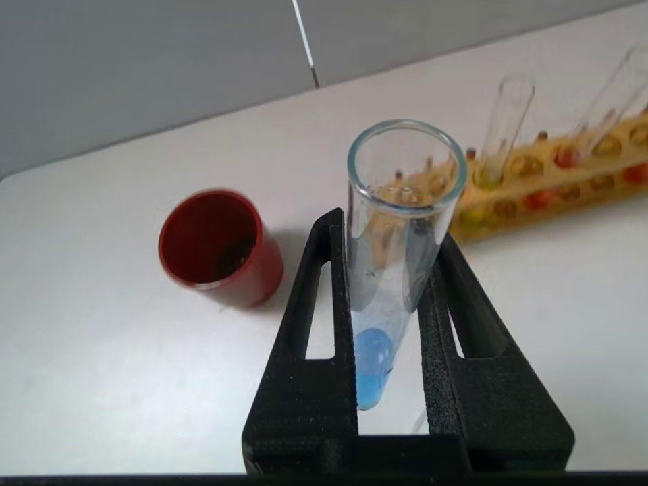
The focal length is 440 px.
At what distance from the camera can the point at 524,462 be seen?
0.214 feet

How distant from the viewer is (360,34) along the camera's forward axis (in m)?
0.428

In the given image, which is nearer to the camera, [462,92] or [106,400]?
[106,400]

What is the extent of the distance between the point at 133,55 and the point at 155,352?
0.272m

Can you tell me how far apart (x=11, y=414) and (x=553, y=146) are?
517 mm

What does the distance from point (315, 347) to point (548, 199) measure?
9.48 inches

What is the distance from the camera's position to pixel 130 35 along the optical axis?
38.2cm

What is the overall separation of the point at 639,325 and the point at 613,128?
0.159 meters

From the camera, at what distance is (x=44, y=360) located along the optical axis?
1.383 ft

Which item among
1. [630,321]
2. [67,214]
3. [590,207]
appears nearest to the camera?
[630,321]

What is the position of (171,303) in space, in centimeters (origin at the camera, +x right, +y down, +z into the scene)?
(-14.4, 5.7, 42.1)

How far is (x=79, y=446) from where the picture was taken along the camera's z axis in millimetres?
384

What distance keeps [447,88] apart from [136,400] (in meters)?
0.432

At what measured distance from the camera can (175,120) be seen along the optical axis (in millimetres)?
490

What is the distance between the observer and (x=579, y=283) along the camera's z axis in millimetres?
360

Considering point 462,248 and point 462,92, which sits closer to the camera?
point 462,248

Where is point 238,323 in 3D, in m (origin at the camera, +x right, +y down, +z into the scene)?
(-0.077, 0.073, 0.401)

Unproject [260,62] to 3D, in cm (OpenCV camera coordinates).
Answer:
(-6.3, -18.1, 43.7)

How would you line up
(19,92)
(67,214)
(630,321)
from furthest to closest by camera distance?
(67,214) > (19,92) > (630,321)

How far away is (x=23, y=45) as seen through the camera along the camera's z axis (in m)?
0.373

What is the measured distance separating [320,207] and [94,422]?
27.9cm

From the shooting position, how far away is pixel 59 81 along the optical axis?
1.354ft
